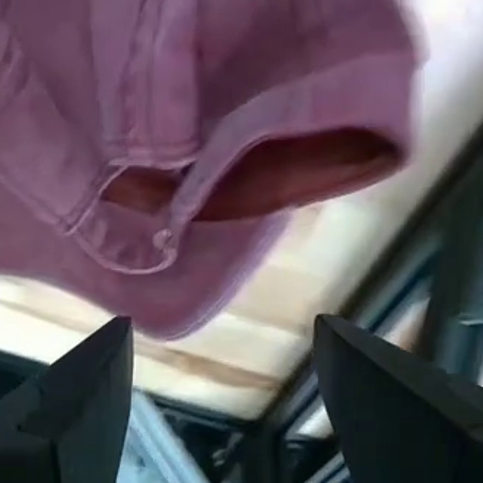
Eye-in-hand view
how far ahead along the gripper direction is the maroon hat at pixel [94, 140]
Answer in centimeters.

8.7 centimeters

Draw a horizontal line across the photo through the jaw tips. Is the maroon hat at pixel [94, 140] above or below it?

above

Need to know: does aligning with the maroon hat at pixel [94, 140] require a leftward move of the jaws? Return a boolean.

true

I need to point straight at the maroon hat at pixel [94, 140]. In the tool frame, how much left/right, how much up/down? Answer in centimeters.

4.5 centimeters to the left, 3.5 centimeters up

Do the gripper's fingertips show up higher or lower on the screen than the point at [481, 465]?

higher

